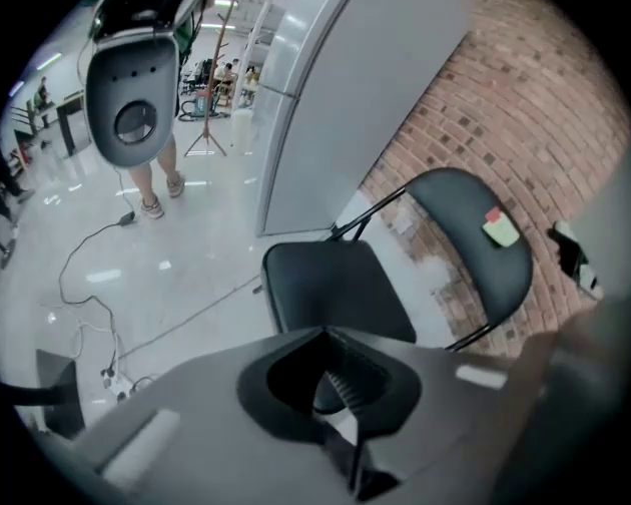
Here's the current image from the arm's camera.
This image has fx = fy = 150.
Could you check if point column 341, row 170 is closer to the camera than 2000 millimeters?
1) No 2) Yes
2
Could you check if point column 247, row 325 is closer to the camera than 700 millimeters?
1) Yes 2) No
1
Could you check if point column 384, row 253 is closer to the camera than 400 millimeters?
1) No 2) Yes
1
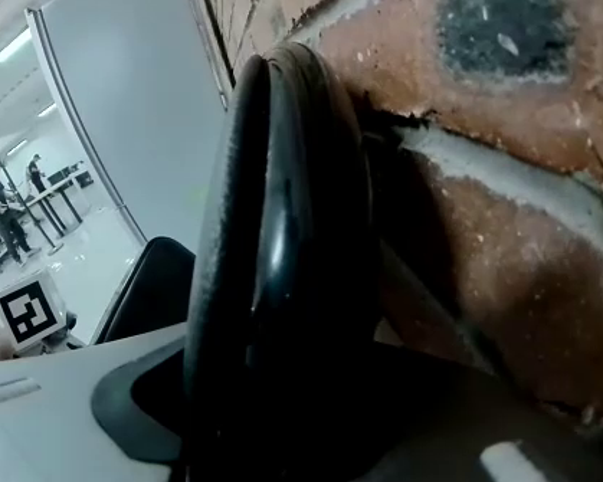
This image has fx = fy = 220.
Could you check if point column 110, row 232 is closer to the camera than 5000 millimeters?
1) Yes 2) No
1
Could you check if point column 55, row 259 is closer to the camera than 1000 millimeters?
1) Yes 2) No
2
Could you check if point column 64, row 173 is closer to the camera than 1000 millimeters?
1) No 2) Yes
1
